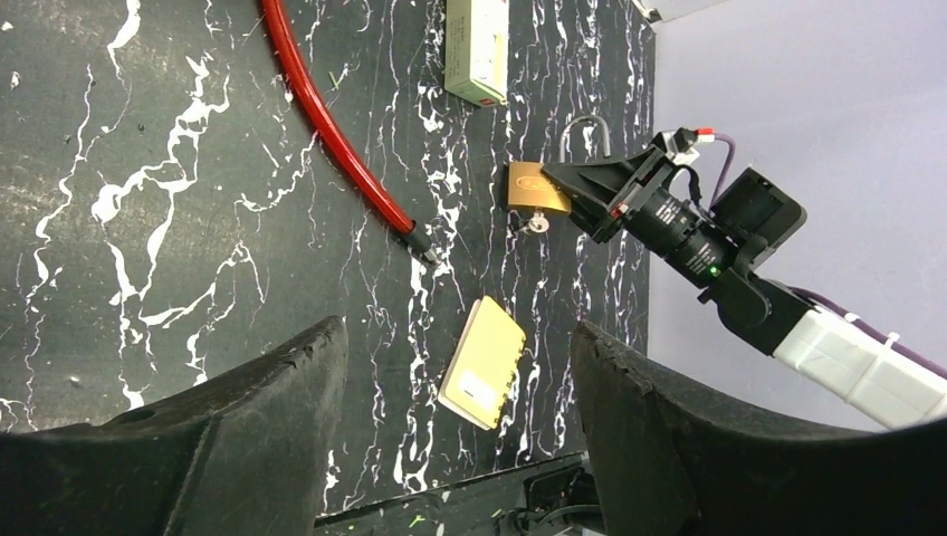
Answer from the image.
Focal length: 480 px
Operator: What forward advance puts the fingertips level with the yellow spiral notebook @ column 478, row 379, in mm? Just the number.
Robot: 129
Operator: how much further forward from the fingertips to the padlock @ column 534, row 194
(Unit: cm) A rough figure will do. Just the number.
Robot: 30
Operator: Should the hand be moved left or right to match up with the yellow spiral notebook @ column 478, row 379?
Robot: right
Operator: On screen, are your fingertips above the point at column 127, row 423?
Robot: yes
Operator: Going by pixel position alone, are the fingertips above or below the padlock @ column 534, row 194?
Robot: below
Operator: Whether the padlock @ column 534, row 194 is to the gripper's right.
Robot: yes
